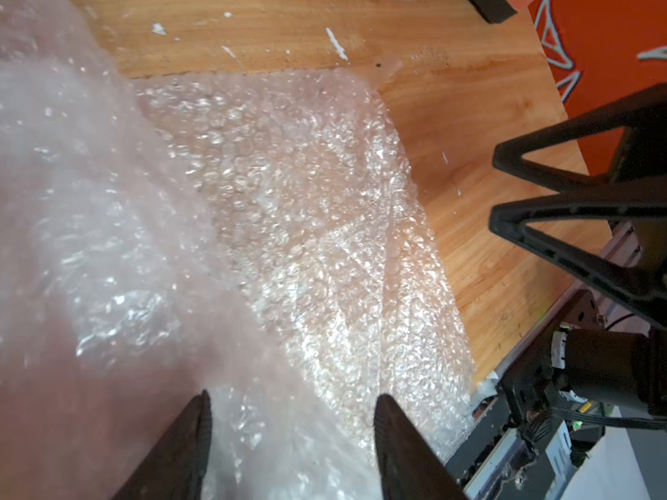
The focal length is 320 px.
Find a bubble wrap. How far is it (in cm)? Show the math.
Pixel: (288, 147)
Endpoints: (245, 75), (449, 451)
Apparent span = √((449 − 245)² + (451 − 75)²) = 428 px
True span ≈ 29.4 cm
Depth = focal length × true span / apparent span = 320 × 29.4 / 428 = 22.0 cm
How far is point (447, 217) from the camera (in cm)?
27.9
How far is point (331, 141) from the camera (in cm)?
23.2
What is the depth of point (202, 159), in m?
0.19
